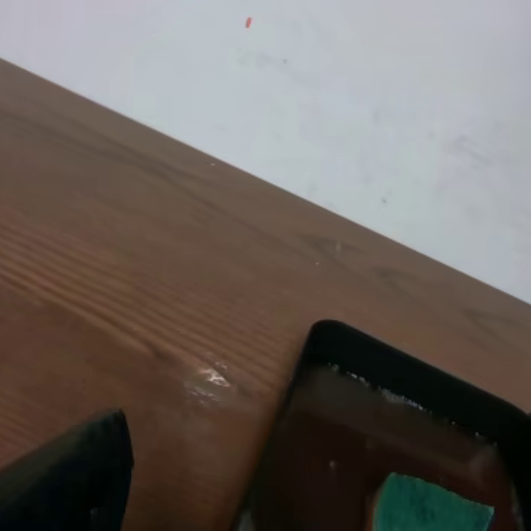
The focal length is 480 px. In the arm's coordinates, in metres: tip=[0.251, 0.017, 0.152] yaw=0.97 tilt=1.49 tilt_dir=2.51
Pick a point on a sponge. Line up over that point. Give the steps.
Sponge: pixel (432, 506)
Where the gripper would land: below the picture
Offset right in the picture: about 0.125 m
Offset up in the picture: about 0.094 m
Picture right, in the arm's axes = (cos(yaw), sin(yaw)) = (cos(0.97), sin(0.97)) = (0.565, 0.825)
Picture up, in the arm's axes = (-sin(yaw), cos(yaw)) = (-0.825, 0.565)
Move = offset right * picture right + offset up * picture up = 0.125 * (0.565, 0.825) + 0.094 * (-0.825, 0.565) = (-0.007, 0.156) m
Target = tip + move = (0.251, 0.017) + (-0.007, 0.156) = (0.244, 0.173) m
Length of the move = sqrt((-0.007)^2 + 0.156^2) = 0.156 m
Lined up before moving (within 0.02 m)? 0.156 >= 0.02, so no
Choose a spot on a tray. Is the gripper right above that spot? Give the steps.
Tray: pixel (410, 382)
Where the gripper would land: below the picture
Offset right in the picture: about 0.128 m
Offset up in the picture: about 0.193 m
Picture right, in the arm's axes = (cos(yaw), sin(yaw)) = (cos(0.97), sin(0.97)) = (0.565, 0.825)
Picture up, in the arm's axes = (-sin(yaw), cos(yaw)) = (-0.825, 0.565)
Move = offset right * picture right + offset up * picture up = 0.128 * (0.565, 0.825) + 0.193 * (-0.825, 0.565) = (-0.087, 0.215) m
Target = tip + move = (0.251, 0.017) + (-0.087, 0.215) = (0.164, 0.232) m
Length of the move = sqrt((-0.087)^2 + 0.215^2) = 0.232 m
Lined up (within 0.02 m)? 0.232 >= 0.02, so no
